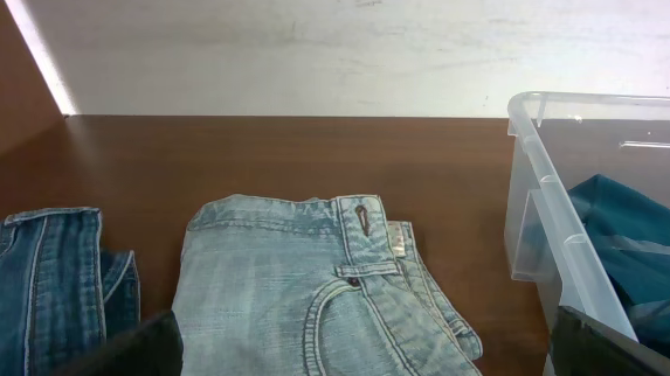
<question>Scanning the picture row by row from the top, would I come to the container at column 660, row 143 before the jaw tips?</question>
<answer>yes</answer>
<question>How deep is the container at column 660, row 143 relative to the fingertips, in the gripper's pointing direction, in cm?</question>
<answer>23.5 cm</answer>
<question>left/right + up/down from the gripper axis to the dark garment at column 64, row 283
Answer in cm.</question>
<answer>21.2 cm to the left, 9.9 cm down</answer>
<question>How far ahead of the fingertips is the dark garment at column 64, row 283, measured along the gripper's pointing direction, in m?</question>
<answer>0.137 m</answer>
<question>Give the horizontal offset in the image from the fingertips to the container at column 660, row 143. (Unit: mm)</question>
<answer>247 mm to the right</answer>
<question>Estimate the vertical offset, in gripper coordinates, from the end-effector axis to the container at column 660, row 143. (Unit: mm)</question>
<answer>28 mm down</answer>
